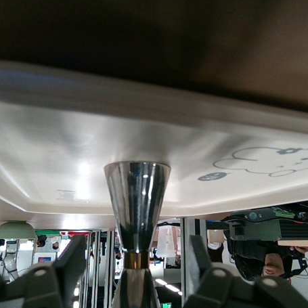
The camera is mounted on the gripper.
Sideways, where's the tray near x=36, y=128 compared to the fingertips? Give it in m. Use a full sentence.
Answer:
Laterally, the tray near x=36, y=128 lies away from the gripper tips by 0.032m to the left.
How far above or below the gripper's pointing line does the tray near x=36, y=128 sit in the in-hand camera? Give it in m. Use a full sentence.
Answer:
Viewed through the wrist-mounted camera, the tray near x=36, y=128 is displaced vertically from the gripper's boresight by 0.079m up.
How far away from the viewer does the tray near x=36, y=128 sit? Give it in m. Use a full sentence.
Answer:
The tray near x=36, y=128 lies at roughly 0.095m from the camera.
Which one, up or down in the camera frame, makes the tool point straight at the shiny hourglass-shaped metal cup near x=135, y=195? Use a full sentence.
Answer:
Pointing the TCP at the shiny hourglass-shaped metal cup near x=135, y=195 means moving it in the image up.
